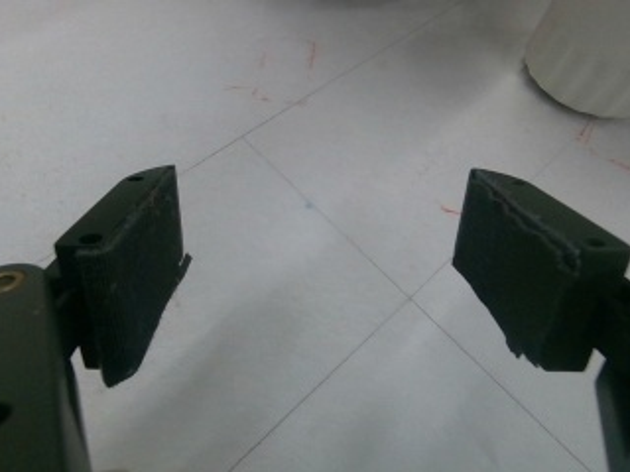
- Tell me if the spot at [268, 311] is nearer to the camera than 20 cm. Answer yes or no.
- Yes
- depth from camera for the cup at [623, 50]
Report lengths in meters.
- Approximately 0.171 m
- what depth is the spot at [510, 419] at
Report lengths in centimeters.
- Approximately 13.5 cm
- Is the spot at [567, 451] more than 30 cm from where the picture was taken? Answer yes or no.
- No
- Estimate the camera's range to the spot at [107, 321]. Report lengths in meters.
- Approximately 0.076 m
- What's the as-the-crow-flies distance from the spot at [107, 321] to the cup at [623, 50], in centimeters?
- Approximately 20.3 cm
